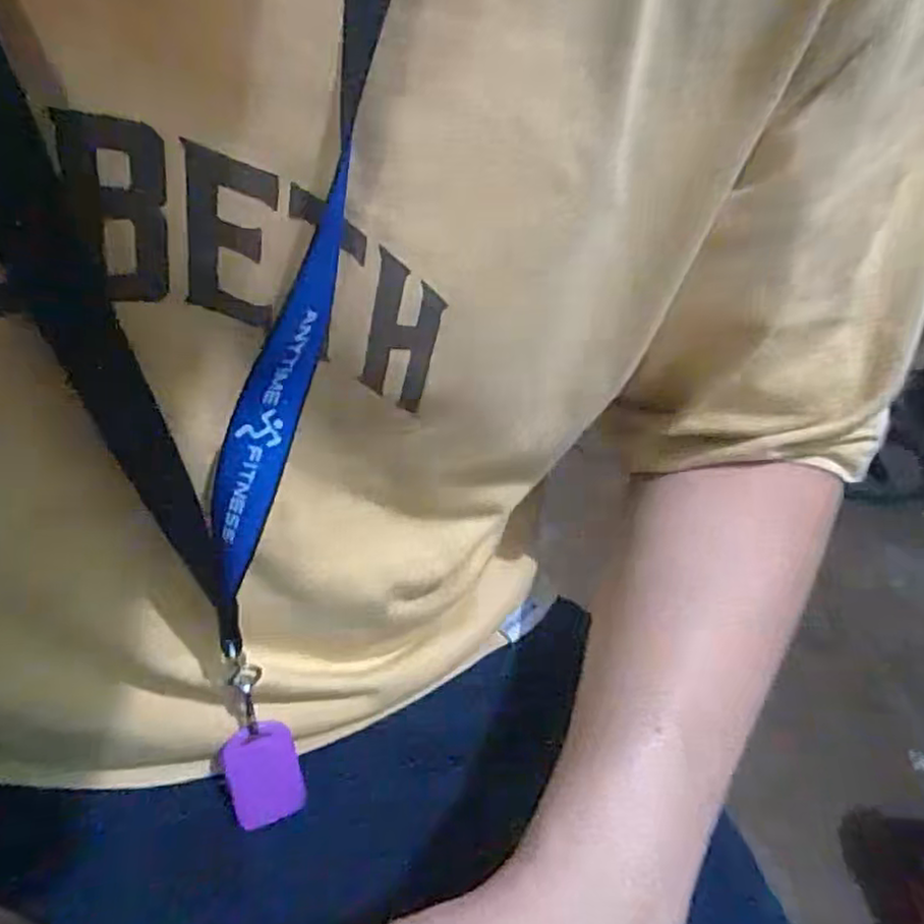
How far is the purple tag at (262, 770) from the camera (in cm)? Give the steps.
Edge pixels: (243, 728), (273, 823)
True span ≈ 4.1 cm
Span in the image = √((273 − 243)² + (823 − 728)²) = 100 px
Focal length ≈ 690 px
Distance from the camera = focal length × true span ÷ span in the image = 690 × 4.1 ÷ 100 = 28.3 cm
